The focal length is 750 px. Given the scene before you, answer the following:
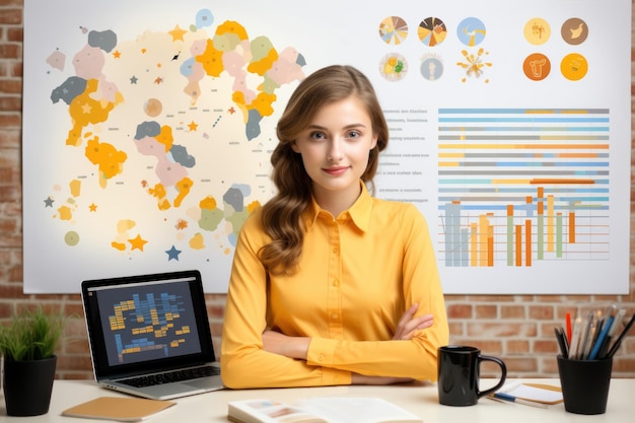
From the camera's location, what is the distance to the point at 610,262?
10.3ft

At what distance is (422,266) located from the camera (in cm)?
200

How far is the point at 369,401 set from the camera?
1539 millimetres

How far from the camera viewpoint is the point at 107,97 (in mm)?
3164

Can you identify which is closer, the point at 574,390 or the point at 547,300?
the point at 574,390

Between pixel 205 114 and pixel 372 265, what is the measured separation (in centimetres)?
140

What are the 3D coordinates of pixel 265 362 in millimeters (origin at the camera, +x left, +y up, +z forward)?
(125, -360, 1785)

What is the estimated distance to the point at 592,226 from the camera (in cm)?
316

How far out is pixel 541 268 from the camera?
315 centimetres

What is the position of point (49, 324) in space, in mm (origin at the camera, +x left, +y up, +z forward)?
(562, -236, 1569)

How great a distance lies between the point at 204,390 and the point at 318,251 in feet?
1.69

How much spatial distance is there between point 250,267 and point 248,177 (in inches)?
47.5

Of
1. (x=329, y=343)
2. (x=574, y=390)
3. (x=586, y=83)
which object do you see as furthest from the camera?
(x=586, y=83)

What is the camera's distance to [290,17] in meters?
3.14

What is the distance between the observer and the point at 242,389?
5.79ft

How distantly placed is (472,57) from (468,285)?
3.15 feet

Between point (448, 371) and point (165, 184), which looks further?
point (165, 184)

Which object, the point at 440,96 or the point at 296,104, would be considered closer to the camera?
the point at 296,104

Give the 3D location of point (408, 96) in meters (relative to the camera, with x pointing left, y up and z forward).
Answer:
(-0.38, 0.48, 3.16)

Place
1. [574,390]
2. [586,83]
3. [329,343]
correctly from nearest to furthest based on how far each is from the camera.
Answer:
[574,390], [329,343], [586,83]

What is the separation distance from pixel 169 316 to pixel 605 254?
1.92m

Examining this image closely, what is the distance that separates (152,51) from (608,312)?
7.46 feet

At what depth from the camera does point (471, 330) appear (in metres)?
3.18
